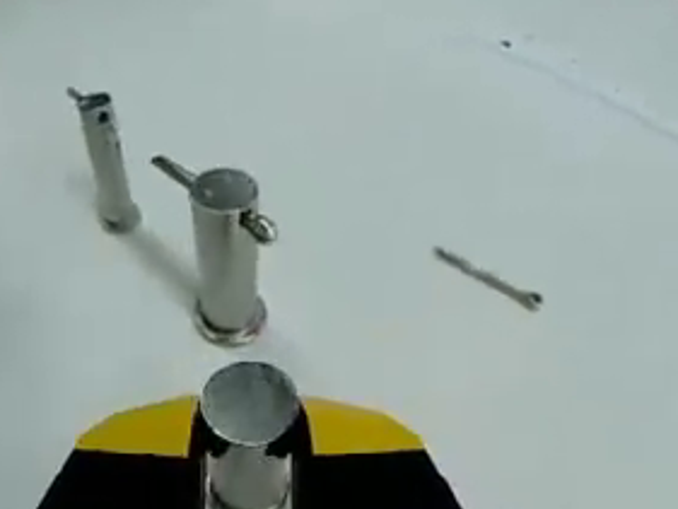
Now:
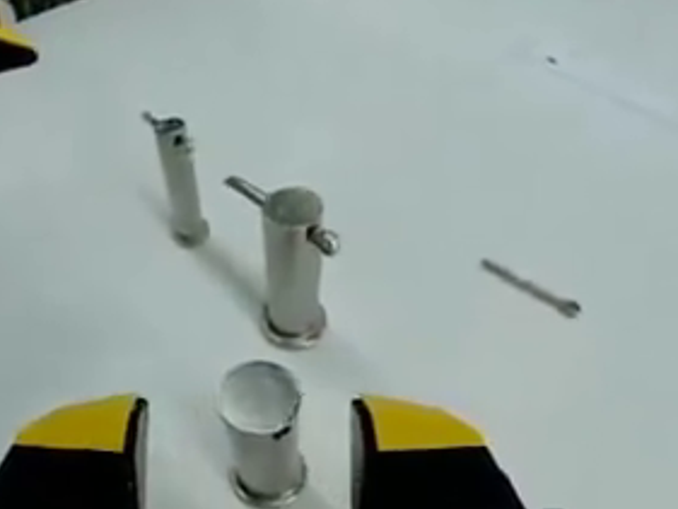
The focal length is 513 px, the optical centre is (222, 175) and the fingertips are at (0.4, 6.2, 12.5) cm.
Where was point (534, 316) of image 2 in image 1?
[491, 307]
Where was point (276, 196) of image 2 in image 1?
[204, 177]
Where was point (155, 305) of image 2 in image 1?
[82, 297]
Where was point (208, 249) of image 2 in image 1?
[139, 237]
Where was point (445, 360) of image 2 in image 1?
[394, 355]
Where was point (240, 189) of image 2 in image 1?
[167, 170]
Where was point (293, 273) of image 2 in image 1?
[228, 263]
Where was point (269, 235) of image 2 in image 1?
[198, 220]
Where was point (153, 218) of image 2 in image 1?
[81, 204]
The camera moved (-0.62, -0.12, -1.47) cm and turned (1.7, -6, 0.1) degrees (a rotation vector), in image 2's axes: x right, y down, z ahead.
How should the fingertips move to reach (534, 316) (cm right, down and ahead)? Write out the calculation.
In image 1: (491, 307)
Lens distortion: too large to triangulate
Depth ≈ 18.2 cm
Right of the camera ≈ 13.2 cm
Down from the camera ≈ 6.0 cm
From the fingertips = (right, down, depth) - fingertips = (13.2, 6.0, 18.2) - (0.4, 6.2, 12.5) = (12.8, -0.2, 5.7) cm
Between the fingers? no
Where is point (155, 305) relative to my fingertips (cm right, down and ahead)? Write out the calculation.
In image 1: (82, 297)
Lens distortion: too large to triangulate
Depth ≈ 21.4 cm
Right of the camera ≈ -2.9 cm
Down from the camera ≈ 5.6 cm
From the fingertips = (right, down, depth) - fingertips = (-2.9, 5.6, 21.4) - (0.4, 6.2, 12.5) = (-3.3, -0.6, 8.9) cm
Between the fingers? no
